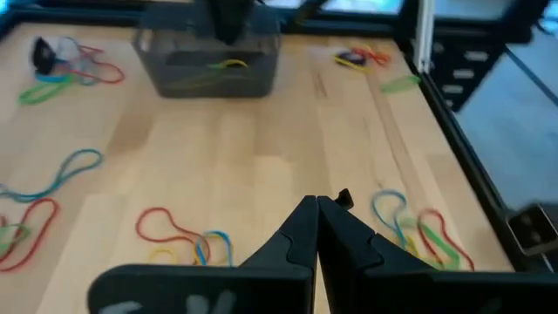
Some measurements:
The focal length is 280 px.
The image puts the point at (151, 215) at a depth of 0.31 m.
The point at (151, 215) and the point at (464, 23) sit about 0.69 m from each other.
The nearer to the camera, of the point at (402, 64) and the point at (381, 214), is the point at (381, 214).
